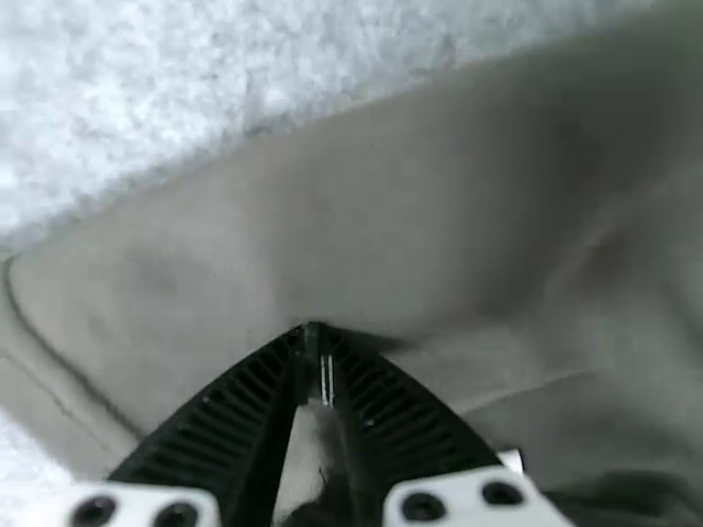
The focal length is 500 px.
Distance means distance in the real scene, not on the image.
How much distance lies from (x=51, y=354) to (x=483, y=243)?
4.29 inches

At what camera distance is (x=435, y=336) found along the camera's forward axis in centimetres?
12.6

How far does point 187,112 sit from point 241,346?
0.06m

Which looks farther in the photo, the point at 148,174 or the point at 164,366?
the point at 164,366

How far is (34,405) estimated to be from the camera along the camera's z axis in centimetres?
13.4

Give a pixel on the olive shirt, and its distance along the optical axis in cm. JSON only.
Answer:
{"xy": [385, 198], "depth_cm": 10.7}

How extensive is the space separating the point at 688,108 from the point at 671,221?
25 mm

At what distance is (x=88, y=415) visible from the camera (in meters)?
0.14

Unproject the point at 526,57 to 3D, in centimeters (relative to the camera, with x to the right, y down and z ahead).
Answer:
(3.6, -3.8, 9.5)

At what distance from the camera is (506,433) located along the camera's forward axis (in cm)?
13.9

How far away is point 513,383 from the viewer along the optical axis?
13.3 cm

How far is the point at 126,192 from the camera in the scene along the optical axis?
109mm

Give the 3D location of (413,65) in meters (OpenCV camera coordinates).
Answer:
(0.015, -0.037, 0.097)

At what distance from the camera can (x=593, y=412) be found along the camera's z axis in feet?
0.45

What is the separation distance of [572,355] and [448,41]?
0.08 meters

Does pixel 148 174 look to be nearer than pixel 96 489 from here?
No

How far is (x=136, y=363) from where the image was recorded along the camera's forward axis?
0.13 metres
